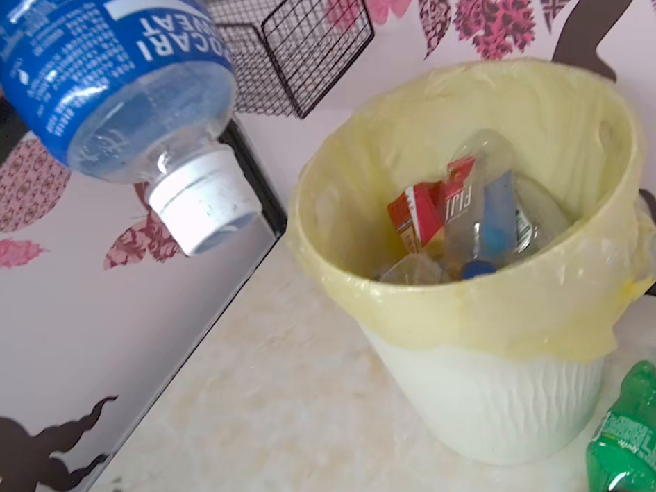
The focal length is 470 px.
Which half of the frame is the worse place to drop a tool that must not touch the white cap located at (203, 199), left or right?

left

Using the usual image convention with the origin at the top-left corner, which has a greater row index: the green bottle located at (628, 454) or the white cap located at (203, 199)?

the green bottle

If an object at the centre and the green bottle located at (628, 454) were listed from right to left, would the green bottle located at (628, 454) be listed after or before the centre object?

before

